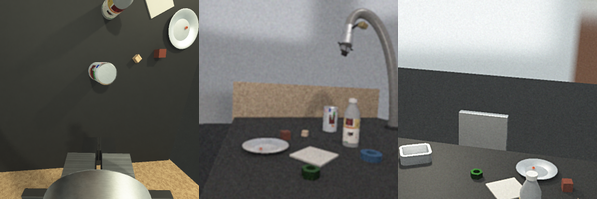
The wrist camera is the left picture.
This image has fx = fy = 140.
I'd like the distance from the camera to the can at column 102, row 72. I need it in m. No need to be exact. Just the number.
0.40
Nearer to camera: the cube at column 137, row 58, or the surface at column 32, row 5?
surface at column 32, row 5
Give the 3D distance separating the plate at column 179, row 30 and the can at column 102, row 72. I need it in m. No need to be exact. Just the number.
0.41
